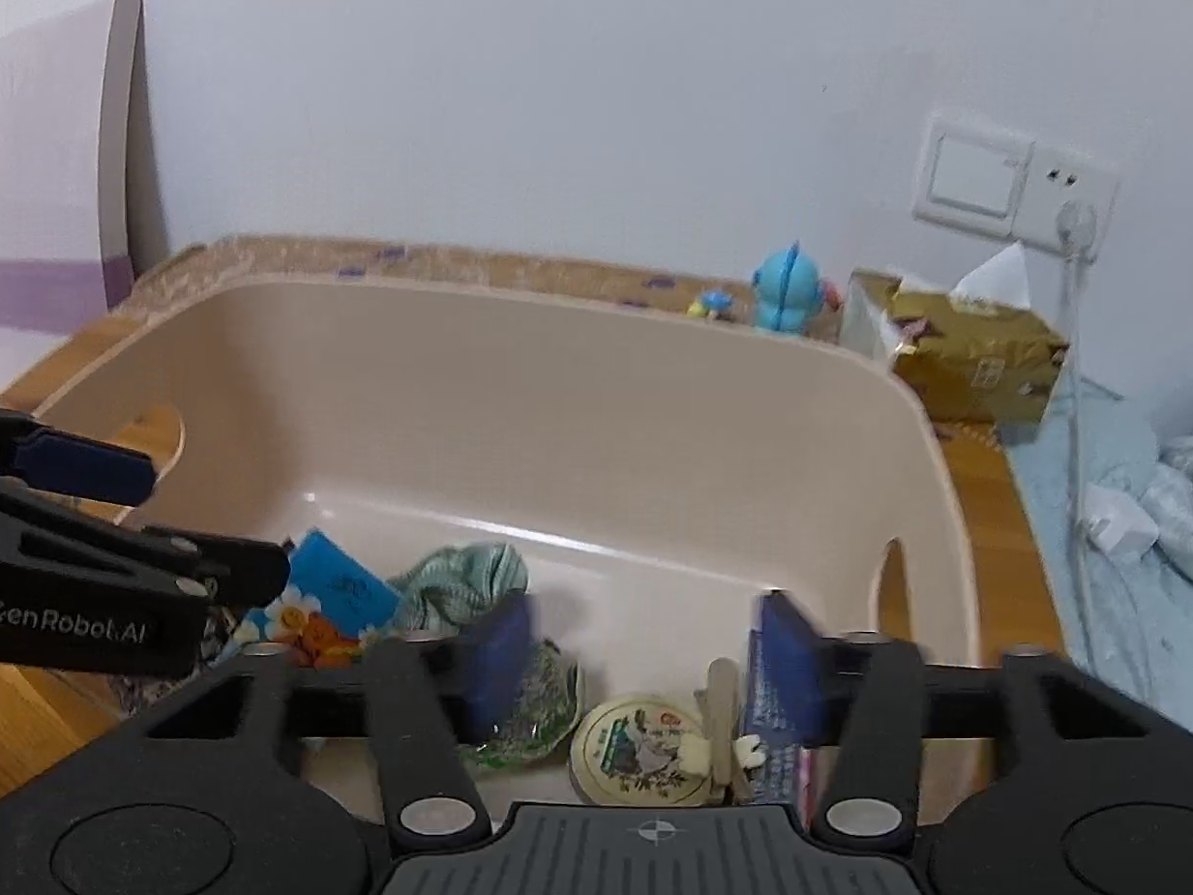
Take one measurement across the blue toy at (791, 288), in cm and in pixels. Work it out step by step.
Real span ≈ 4.9 cm
Edge pixels: (754, 290), (822, 287)
Span in pixels = √((822 - 754)² + (290 - 287)²) = 68 px
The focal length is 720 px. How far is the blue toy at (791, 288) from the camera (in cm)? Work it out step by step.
Depth = focal length · real span / span in pixels = 720 · 4.9 / 68 = 51.9 cm
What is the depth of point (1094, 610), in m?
0.393
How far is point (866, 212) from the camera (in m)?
0.557
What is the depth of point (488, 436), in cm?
30.9
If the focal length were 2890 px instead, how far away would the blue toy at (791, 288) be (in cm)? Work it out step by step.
Depth = focal length · real span / span in pixels = 2890 · 4.9 / 68 = 208.3 cm
